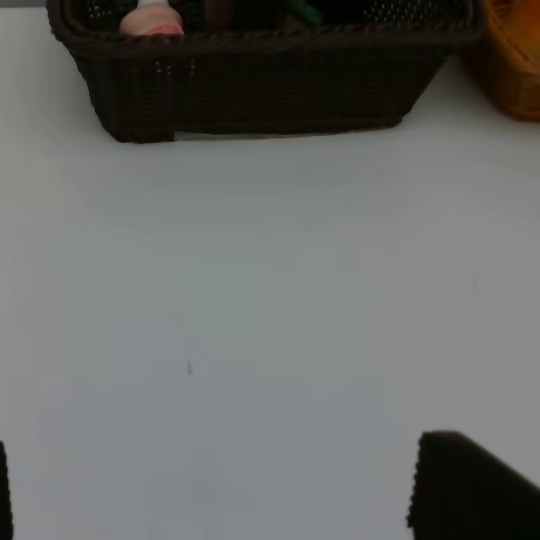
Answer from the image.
how much up/down does the arm need to go, in the gripper's own frame, to face the dark basket at (267, 82) straight on
Round it. Around 1 centimeter up, I think.
Relative to my gripper, is the dark basket at (267, 82) on the left or the right? Right, as far as I can tell.
What's the remaining forward stroke to the dark basket at (267, 82)? Round it. Roughly 42 centimeters.
